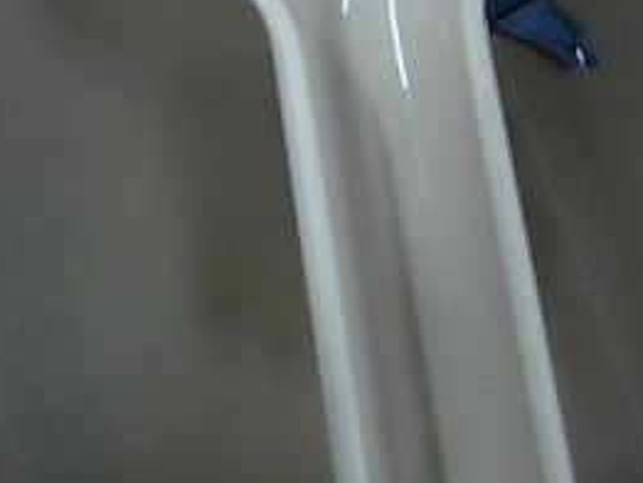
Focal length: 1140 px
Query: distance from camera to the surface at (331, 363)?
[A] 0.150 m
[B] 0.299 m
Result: [A] 0.150 m
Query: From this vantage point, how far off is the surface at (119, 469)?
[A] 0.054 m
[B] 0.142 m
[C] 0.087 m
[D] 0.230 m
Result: [D] 0.230 m
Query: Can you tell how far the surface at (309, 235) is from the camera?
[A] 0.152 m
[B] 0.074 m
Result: [A] 0.152 m
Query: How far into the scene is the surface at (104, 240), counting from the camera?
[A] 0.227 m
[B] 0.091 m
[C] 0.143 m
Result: [A] 0.227 m
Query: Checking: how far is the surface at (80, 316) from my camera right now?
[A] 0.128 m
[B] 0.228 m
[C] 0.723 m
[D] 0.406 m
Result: [B] 0.228 m
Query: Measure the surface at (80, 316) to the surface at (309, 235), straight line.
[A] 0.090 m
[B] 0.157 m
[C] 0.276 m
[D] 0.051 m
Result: [A] 0.090 m
